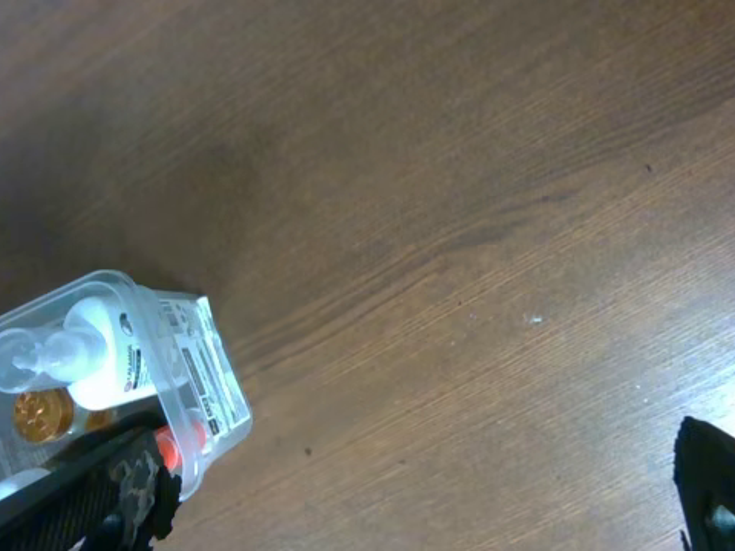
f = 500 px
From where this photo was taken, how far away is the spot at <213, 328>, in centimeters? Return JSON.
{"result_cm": 35.9}
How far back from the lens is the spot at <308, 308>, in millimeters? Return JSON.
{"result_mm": 358}
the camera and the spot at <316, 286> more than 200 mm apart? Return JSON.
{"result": true}
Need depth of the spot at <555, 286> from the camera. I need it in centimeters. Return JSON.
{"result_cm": 32.3}
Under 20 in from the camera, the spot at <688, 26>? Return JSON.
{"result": true}
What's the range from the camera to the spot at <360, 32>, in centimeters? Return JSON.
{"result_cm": 35.7}
